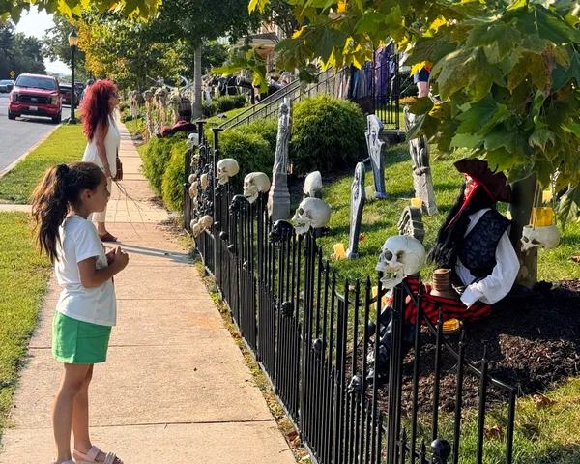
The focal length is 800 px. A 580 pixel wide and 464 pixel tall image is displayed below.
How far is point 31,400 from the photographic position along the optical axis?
4.81 metres

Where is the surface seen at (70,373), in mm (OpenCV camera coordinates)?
(-1061, 683, 3863)

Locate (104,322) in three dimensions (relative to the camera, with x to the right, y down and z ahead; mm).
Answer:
(-905, 442, 3914)

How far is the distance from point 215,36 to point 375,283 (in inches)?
492

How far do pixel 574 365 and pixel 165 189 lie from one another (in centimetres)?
748

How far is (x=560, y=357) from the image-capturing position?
14.5ft

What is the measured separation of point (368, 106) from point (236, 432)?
10.8 metres

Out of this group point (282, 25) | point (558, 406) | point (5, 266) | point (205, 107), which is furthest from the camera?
point (282, 25)

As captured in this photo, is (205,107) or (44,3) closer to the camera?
(44,3)

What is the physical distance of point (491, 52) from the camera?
1975 millimetres

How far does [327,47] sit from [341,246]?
4.42 m

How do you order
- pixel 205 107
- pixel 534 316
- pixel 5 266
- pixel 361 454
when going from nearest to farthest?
1. pixel 361 454
2. pixel 534 316
3. pixel 5 266
4. pixel 205 107

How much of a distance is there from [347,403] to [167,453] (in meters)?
1.15

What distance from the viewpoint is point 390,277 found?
11.2 feet

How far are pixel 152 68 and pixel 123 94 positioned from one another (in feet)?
62.0

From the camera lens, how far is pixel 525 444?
3.73m

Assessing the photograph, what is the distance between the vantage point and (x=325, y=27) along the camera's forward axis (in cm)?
317

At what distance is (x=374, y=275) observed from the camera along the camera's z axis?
21.7 feet

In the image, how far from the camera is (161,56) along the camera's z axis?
2889 cm

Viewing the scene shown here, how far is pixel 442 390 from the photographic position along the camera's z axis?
14.6 feet

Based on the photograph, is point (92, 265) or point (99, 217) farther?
point (99, 217)

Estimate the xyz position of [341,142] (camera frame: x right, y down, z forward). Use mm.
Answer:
(782, -1352, 12109)

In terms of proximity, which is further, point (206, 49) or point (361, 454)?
point (206, 49)
